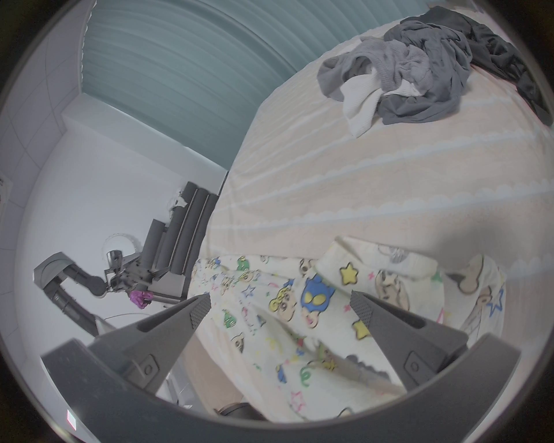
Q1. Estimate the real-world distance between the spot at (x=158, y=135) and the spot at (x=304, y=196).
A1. 2.38 m

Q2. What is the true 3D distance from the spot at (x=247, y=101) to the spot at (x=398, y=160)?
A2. 1.60 m

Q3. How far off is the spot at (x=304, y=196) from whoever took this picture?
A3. 0.26 m

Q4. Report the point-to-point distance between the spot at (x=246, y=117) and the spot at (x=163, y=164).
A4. 1.25 m

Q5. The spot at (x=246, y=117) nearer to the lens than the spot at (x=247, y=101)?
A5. No

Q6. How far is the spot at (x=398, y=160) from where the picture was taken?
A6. 0.16 m

